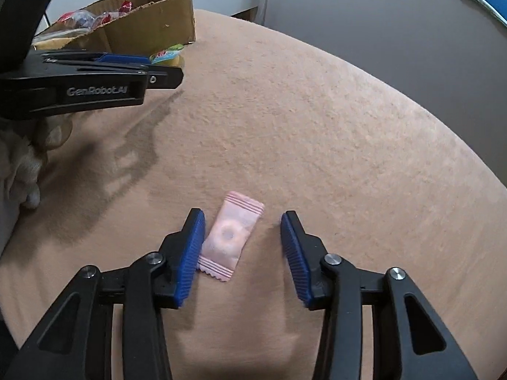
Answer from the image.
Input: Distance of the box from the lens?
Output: 18.3 centimeters
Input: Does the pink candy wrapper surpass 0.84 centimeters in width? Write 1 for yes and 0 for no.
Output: 1
